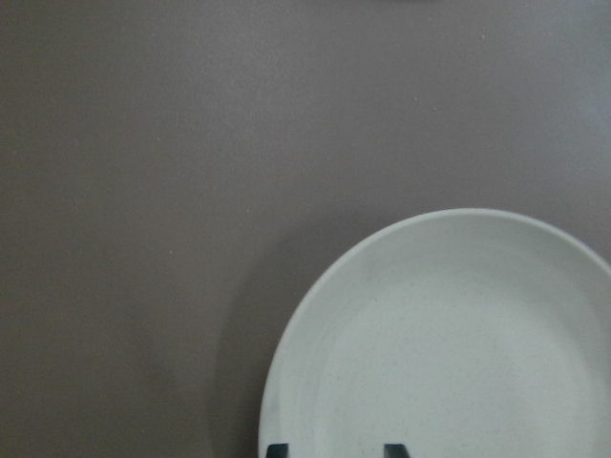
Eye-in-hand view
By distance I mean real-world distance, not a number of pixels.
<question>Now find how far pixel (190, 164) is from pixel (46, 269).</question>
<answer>Approx. 8.1 centimetres.</answer>
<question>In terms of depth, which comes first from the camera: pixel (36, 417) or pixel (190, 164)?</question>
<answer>Pixel (36, 417).</answer>
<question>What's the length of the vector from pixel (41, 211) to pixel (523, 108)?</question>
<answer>Approx. 30.6 centimetres.</answer>
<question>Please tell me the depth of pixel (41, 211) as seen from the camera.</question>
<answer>Approx. 19.6 centimetres.</answer>
